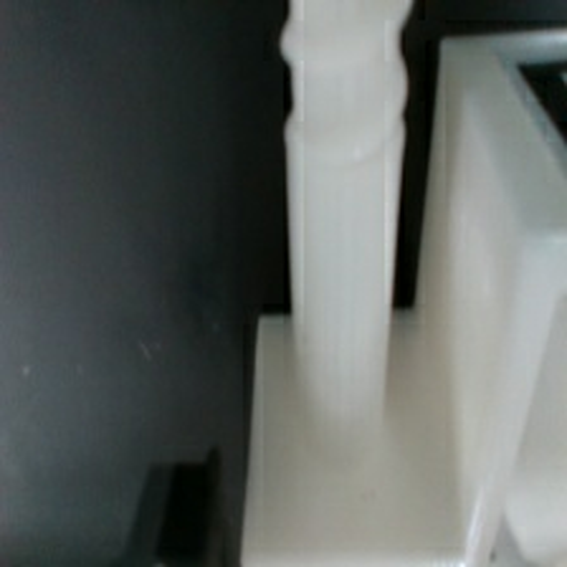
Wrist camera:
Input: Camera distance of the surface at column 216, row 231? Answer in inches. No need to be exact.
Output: 3 inches or so.
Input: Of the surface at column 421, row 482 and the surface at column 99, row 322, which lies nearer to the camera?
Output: It's the surface at column 421, row 482.
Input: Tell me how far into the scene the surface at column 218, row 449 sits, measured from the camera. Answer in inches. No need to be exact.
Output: About 4 inches.
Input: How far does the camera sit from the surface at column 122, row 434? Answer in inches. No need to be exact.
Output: Around 4 inches.
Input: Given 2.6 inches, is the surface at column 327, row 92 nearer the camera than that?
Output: yes
